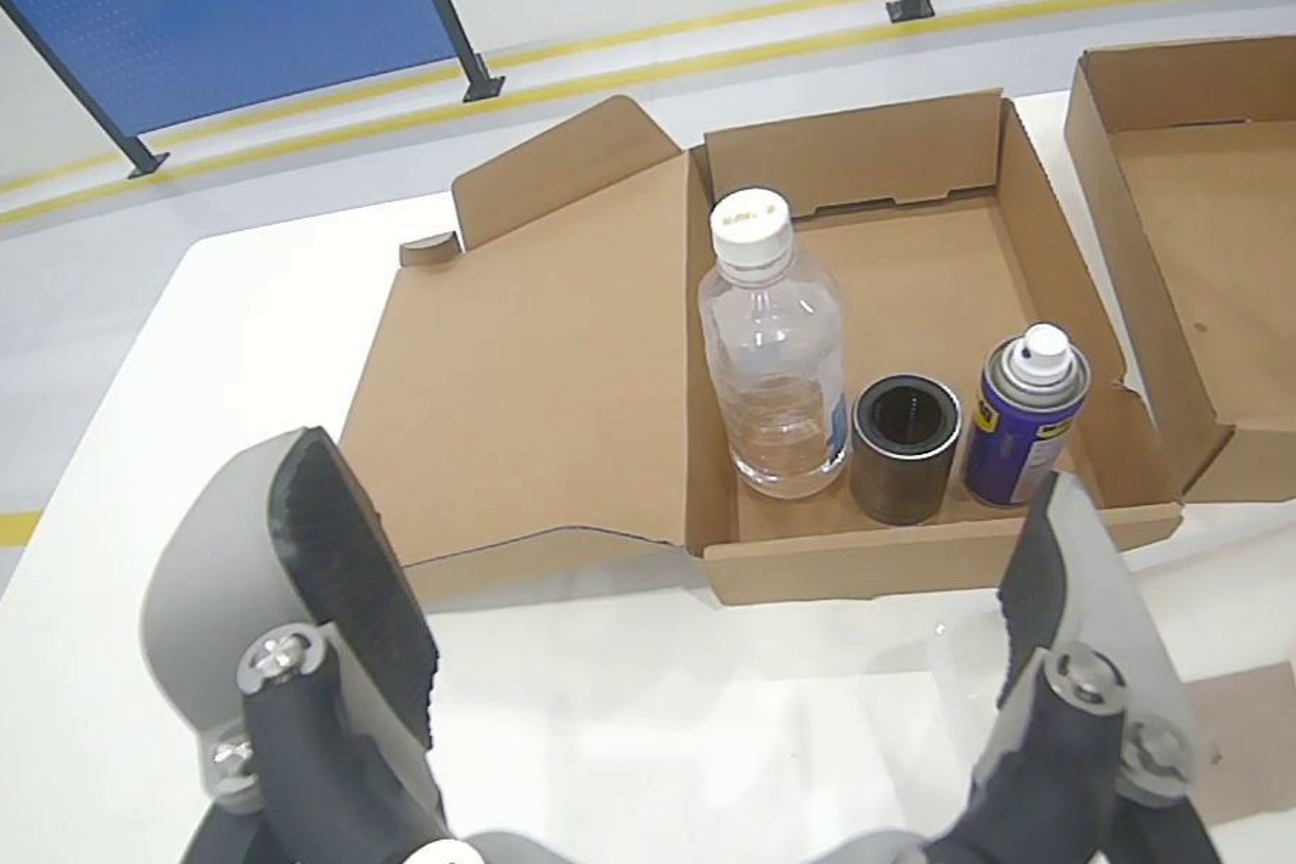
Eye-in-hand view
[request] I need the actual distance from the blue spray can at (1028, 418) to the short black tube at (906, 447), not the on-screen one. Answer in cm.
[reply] 5.3
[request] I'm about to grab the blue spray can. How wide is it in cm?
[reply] 4.3
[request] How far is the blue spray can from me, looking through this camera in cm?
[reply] 29.5
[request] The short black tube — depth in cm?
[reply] 31.6
